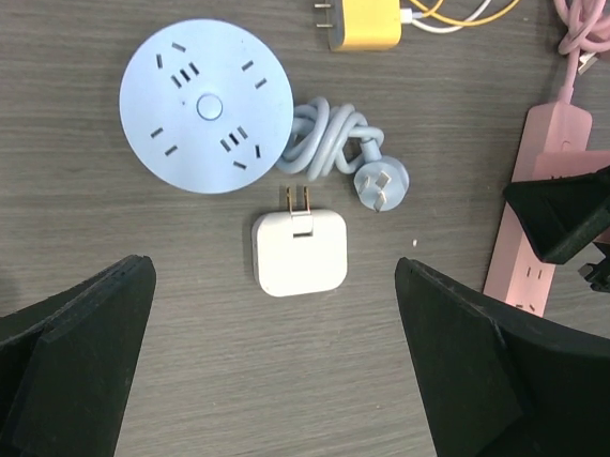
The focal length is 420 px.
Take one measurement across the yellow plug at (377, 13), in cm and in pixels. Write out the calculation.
Real span ≈ 6.0 cm
Endpoints: (327, 15), (411, 13)
Span in pixels = √((411 − 327)² + (15 − 13)²) = 84 px
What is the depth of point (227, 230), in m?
0.28
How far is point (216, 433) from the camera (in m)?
0.30
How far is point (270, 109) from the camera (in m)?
0.25
